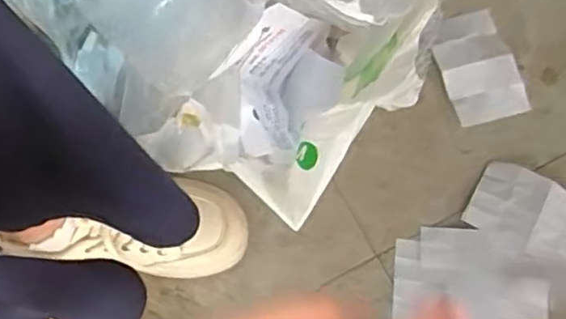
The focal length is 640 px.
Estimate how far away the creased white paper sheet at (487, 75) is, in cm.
70.0
